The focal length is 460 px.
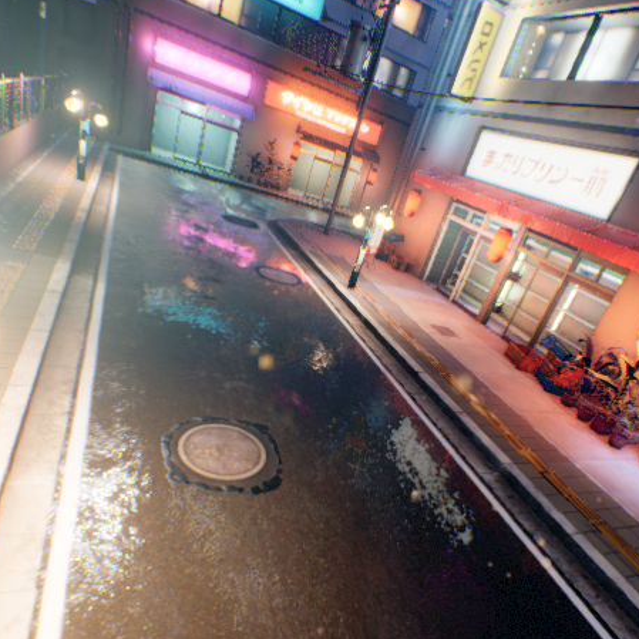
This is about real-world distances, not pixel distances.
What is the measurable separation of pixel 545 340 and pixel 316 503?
25.2ft

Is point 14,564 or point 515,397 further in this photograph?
point 515,397

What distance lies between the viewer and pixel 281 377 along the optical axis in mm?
7609

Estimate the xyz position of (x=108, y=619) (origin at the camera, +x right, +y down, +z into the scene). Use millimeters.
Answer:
(-1594, 2288, 3329)

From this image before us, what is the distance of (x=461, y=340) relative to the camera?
38.9 ft

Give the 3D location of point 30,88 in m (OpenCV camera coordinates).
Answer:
(-8.31, -6.55, 14.73)

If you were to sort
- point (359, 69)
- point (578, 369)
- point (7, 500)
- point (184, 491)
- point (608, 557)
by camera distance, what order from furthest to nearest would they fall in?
1. point (359, 69)
2. point (578, 369)
3. point (608, 557)
4. point (184, 491)
5. point (7, 500)

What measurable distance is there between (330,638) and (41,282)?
23.1 feet

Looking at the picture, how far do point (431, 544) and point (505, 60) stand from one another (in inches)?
601

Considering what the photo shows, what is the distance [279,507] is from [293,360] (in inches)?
146

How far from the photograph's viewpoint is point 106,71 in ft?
77.0

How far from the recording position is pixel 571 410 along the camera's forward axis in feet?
31.3

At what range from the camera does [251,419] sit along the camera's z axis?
6.27 m

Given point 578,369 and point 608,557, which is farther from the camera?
point 578,369

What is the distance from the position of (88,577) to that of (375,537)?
2.78 m

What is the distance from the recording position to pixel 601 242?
9.66m

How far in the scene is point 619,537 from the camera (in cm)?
567

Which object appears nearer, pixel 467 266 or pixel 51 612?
pixel 51 612

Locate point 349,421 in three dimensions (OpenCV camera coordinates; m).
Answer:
(0.48, 1.62, 6.92)

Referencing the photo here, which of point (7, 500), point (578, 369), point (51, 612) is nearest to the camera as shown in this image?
point (51, 612)

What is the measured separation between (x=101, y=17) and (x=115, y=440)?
24228 mm

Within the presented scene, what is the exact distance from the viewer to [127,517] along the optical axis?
13.9ft

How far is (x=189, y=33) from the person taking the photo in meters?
23.8
